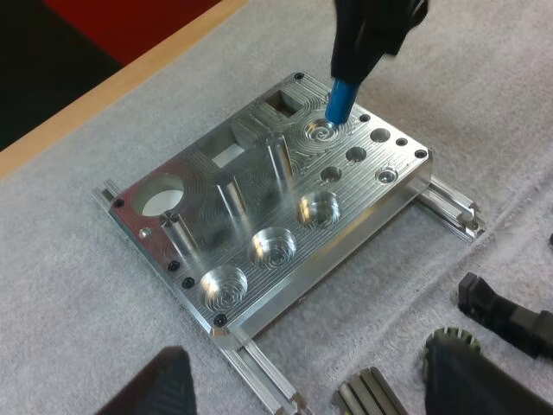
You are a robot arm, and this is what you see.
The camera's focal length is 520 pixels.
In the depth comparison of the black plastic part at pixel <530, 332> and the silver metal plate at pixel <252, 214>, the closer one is the black plastic part.
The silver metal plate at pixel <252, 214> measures 23.3 cm across.
